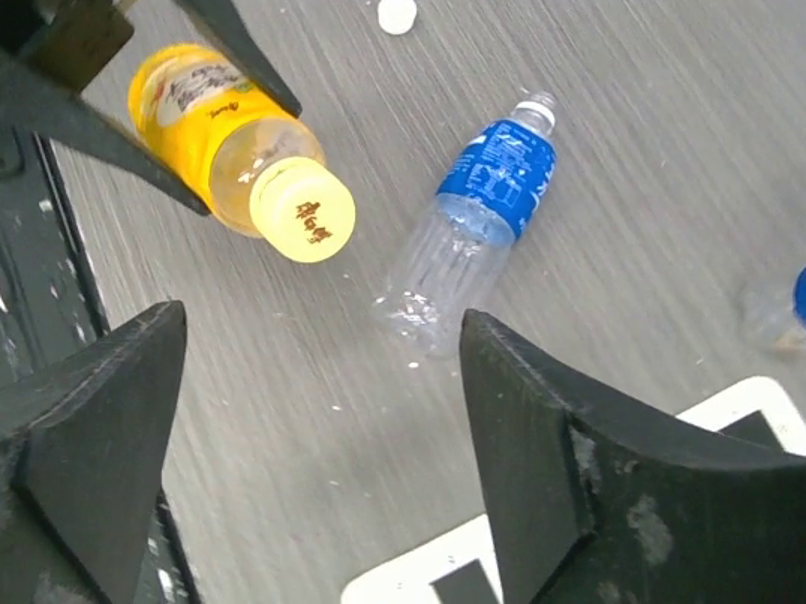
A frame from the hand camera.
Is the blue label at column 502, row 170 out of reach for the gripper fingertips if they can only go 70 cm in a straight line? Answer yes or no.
no
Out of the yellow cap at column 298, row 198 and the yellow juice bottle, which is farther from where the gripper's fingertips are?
the yellow juice bottle
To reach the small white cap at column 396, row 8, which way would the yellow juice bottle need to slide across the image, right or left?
right
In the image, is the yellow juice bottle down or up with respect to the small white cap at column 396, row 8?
down
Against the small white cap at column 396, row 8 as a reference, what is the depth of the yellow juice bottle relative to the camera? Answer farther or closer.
closer
